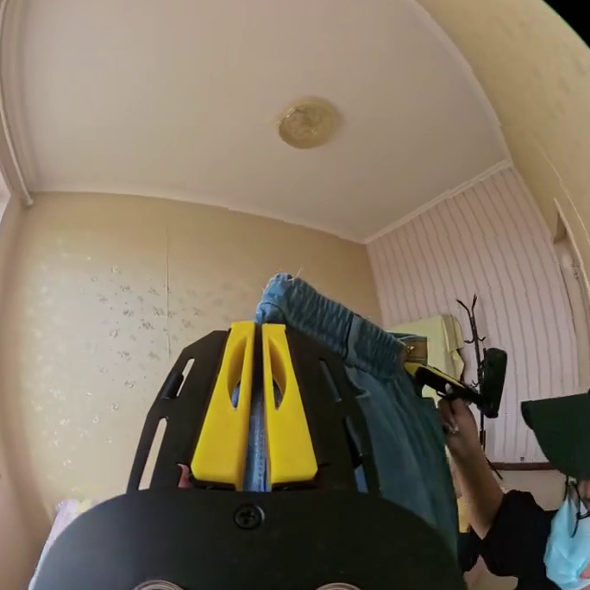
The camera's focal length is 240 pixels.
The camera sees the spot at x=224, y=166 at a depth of 6.8 feet.
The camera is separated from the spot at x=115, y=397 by 4.5 feet.
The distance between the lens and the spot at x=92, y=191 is 5.9 feet.
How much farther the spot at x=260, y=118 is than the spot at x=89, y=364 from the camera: 1.0 feet.
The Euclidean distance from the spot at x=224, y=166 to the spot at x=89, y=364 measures 6.8 feet.
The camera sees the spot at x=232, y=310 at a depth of 7.2 feet.
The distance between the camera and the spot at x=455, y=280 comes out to 8.8 feet.
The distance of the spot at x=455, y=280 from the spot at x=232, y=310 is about 8.6 feet.
